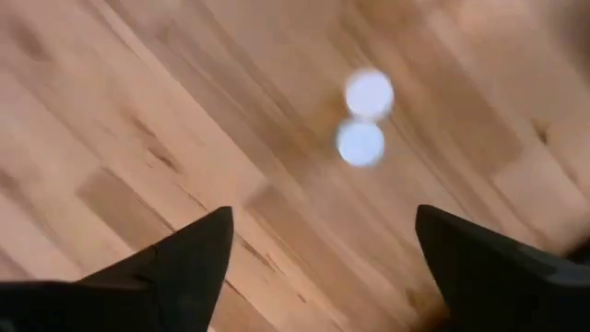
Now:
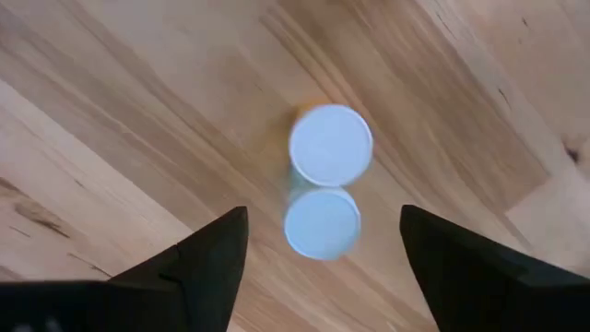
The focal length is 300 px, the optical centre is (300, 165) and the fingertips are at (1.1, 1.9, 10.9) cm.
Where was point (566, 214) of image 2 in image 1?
[539, 182]
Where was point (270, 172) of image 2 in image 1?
[321, 136]
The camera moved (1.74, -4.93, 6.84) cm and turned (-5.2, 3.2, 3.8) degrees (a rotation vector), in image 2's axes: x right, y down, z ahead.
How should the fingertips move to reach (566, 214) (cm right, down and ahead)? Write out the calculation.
Same point in image 1: (539, 182)
Lens distortion: small
Without the rotation = (539, 182) rotated by (5.2, -3.2, -3.8) degrees = (513, 140)
Shift in y = 140 - 214 = -74 px
Pixels from centre = 140 - 165 = -25 px
Depth = (focal length * move down - pixels from centre * move ahead) / shift = (300 * (-4.93) - (-25) * 6.84) / (-74) = (-1479 - (-171)) / (-74) = -1308 / (-74) = 17.7 cm
Right of the camera = (x - centre x) * depth / focal length = (566 - 300) * 17.7 / 300 = 15.7 cm
Down from the camera = (y - centre y) * depth / focal length = (214 - 165) * 17.7 / 300 = 2.9 cm
From the fingertips = (right, down, depth) - fingertips = (15.7, 2.9, 17.7) - (1.1, 1.9, 10.9) = (14.6, 1.0, 6.8) cm
Would closing now pinch that exact spot? no
